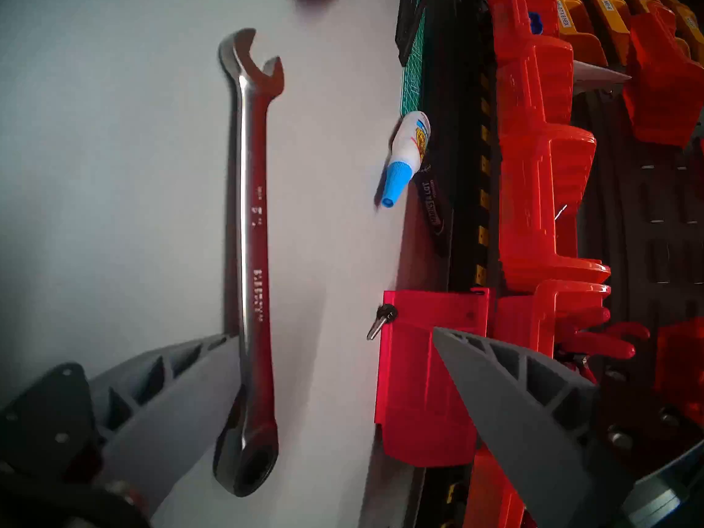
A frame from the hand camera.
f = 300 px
Input: Work out how far the shiny wrench is from the camera's viewpoint. (in m)
Output: 0.107m
Input: Estimate the small glue bottle's real width, not how big it looks in the image. (in m)
Output: 0.027m
Input: How far is the small glue bottle from me, looking through this camera (m)?
Output: 0.226m
